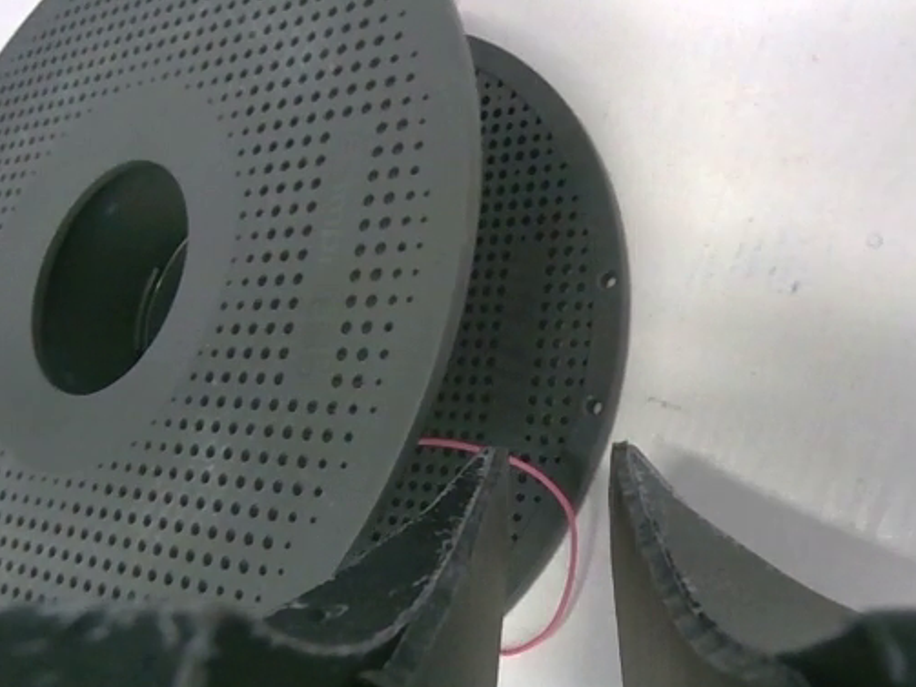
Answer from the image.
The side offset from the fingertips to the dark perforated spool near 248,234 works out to 6 centimeters left.
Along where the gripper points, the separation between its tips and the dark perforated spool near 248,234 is 3 centimeters.
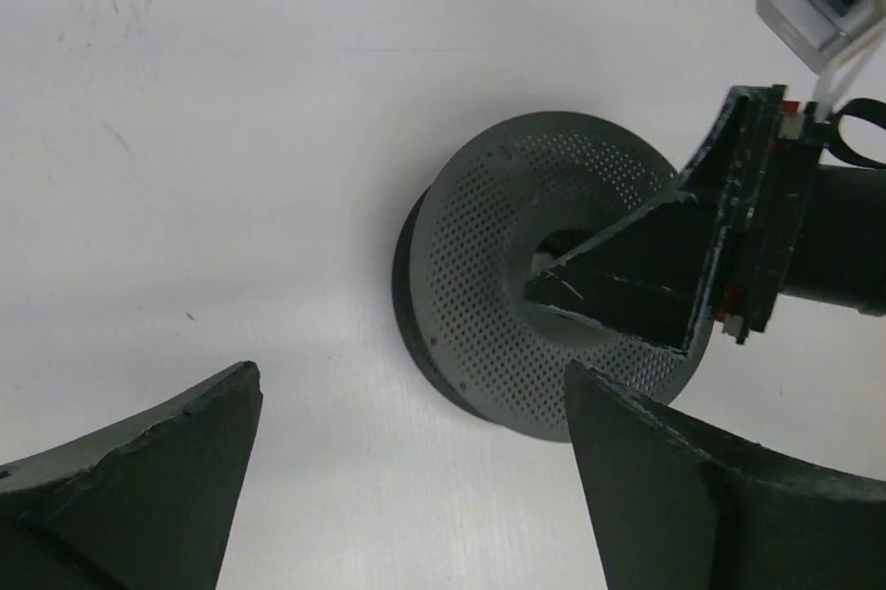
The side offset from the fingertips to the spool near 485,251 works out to 4 centimeters right.
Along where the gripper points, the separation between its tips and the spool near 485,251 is 15 centimeters.
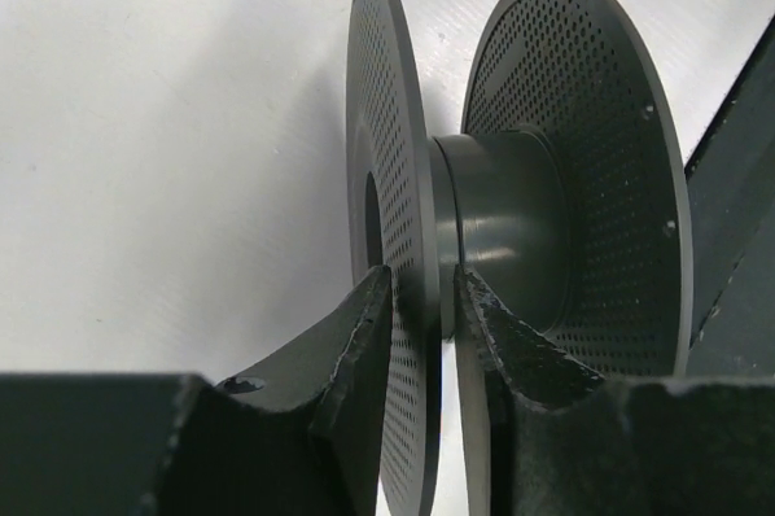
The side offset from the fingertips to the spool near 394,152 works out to 1 centimeter left.
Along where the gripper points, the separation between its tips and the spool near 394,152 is 3 centimeters.
